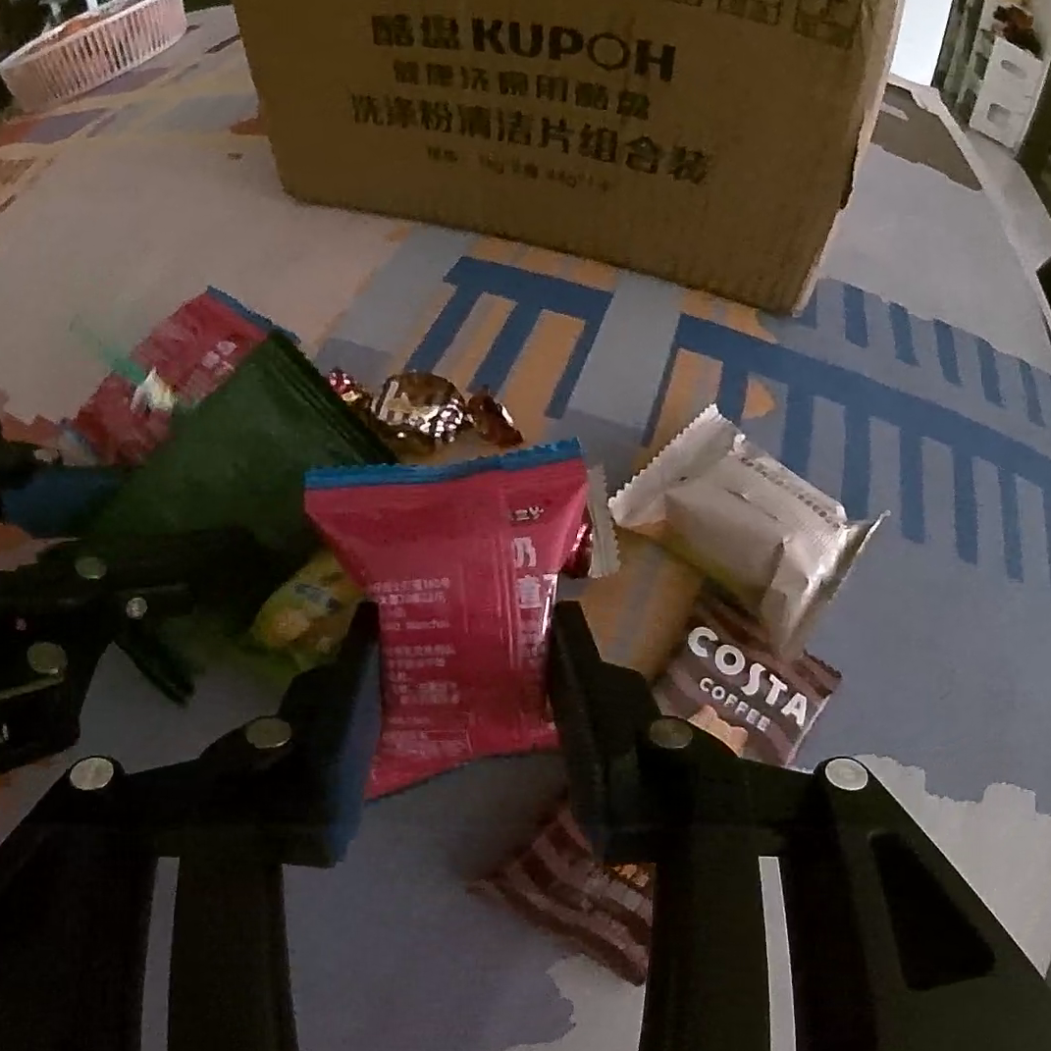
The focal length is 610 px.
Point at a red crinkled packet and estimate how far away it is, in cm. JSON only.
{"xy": [459, 596], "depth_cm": 10.6}
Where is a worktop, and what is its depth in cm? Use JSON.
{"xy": [950, 488], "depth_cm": 15.8}
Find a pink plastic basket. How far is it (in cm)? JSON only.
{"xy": [106, 38], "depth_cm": 44.7}
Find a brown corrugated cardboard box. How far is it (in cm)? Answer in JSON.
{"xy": [557, 76], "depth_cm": 16.2}
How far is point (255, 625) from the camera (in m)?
0.136
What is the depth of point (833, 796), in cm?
5.8
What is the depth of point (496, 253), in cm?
23.1
